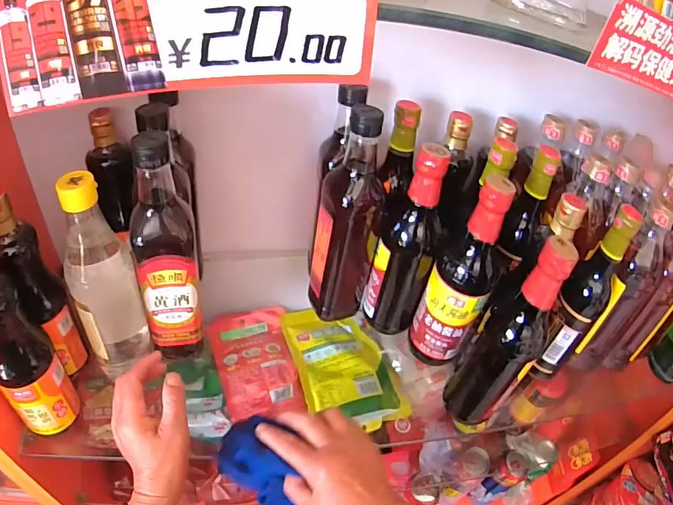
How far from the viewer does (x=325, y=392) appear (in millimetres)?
632

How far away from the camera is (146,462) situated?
1.134 feet

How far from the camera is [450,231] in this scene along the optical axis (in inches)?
20.60

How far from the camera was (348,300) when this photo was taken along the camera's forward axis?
57.2 centimetres

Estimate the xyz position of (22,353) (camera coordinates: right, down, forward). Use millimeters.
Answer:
(-256, 79, 309)

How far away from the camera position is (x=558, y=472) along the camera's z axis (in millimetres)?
833

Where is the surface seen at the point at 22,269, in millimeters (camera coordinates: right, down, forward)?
(-272, 8, 336)

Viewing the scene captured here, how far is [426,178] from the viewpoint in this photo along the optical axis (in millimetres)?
440

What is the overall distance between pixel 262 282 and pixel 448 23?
56.4 centimetres

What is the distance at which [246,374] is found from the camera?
2.076 feet

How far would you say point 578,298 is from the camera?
0.475 m

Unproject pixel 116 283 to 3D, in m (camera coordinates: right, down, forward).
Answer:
(-0.198, 0.025, 0.384)

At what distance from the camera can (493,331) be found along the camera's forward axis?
416 mm
